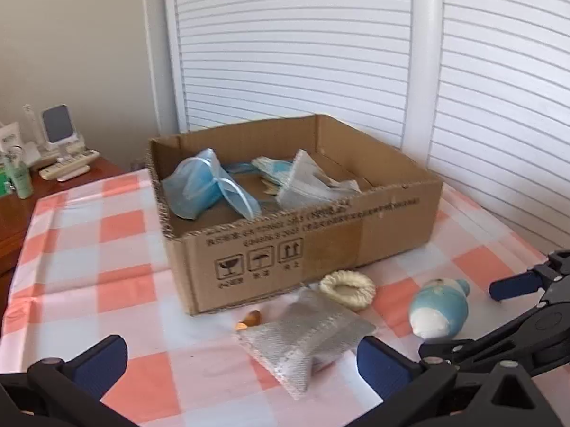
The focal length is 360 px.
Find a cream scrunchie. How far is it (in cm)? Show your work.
Position in the image: (347, 289)
Edges: (326, 275), (373, 300)
Size in pixels = √((373 − 326)² + (300 − 275)²) = 53 px
Physical size ≈ 4.3 cm
Distance from the camera = focal length × physical size ÷ size in pixels = 360 × 4.3 ÷ 53 = 29.2 cm
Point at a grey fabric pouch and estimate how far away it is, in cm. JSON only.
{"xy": [303, 340], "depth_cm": 21.9}
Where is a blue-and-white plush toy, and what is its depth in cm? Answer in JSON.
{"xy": [438, 311], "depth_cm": 21.2}
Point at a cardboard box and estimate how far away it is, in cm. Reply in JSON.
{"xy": [322, 240], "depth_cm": 26.6}
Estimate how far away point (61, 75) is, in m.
0.759
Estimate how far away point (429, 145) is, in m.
0.476
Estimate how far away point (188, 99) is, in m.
0.968
